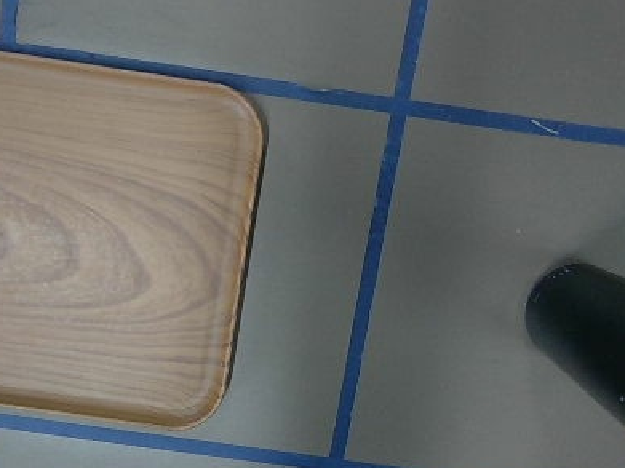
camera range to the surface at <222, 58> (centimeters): 45
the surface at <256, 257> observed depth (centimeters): 47
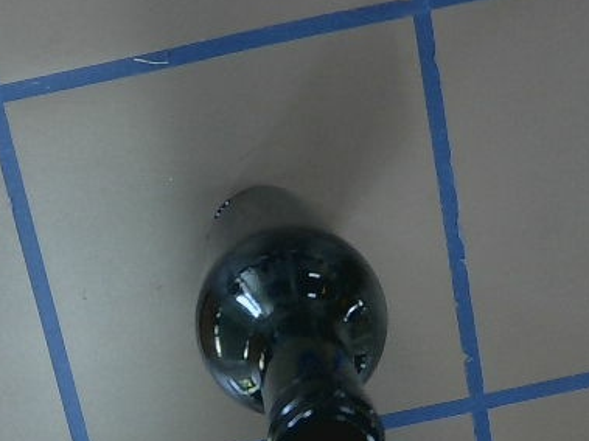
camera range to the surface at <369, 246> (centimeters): 43
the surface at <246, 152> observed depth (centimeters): 41
